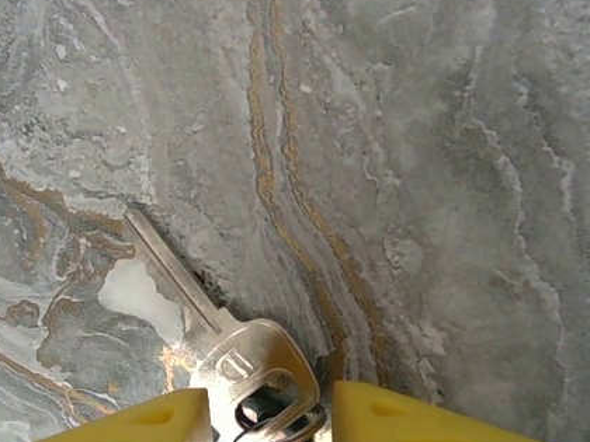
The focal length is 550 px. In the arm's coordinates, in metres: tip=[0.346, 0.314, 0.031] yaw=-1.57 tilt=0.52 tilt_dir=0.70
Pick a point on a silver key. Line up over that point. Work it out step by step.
Silver key: at (236, 358)
Going straight down, the gripper lands at: (291, 387)
Gap right in the image: about -0.012 m
Gap up in the image: about 0.004 m
Image right, in the arm's axes = (cos(yaw), sin(yaw)) = (cos(-1.57), sin(-1.57)) = (0.001, -1.000)
Image up, in the arm's axes = (-sin(yaw), cos(yaw)) = (1.000, 0.001)
Move = gap right * image right + gap up * image up = -0.012 * (0.001, -1.000) + 0.004 * (1.000, 0.001) = (0.004, 0.012) m
Target = tip + move = (0.346, 0.314) + (0.004, 0.012) = (0.350, 0.326) m
Distance to move = sqrt(0.004^2 + 0.012^2) = 0.013 m
Lined up already (within 0.02 m)? 0.013 < 0.02, so yes
